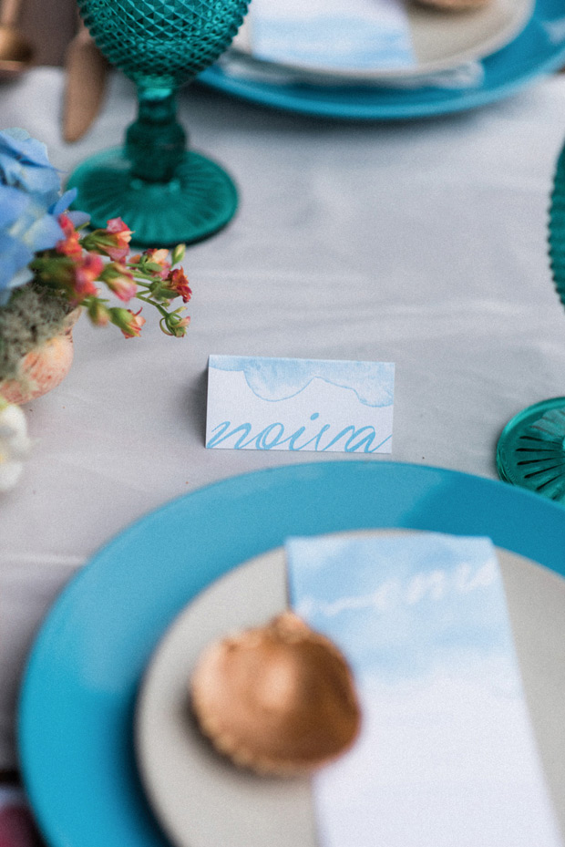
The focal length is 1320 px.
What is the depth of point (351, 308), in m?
0.675
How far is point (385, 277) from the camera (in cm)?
69.4
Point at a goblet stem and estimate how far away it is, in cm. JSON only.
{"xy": [156, 136], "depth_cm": 70.2}
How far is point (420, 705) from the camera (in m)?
0.490
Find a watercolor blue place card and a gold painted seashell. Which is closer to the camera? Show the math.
Watercolor blue place card: at (299, 405), depth ≈ 59.7 cm
Gold painted seashell: at (277, 697), depth ≈ 47.8 cm
Compare the depths: 47.8 < 59.7
Answer: gold painted seashell
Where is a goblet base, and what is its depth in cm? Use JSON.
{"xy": [157, 201], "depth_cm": 71.2}
